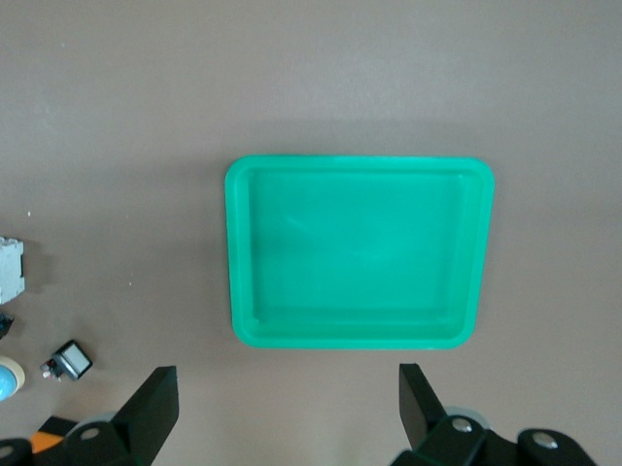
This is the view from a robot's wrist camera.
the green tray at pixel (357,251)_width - 0.335 m
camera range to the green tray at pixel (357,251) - 0.515 m
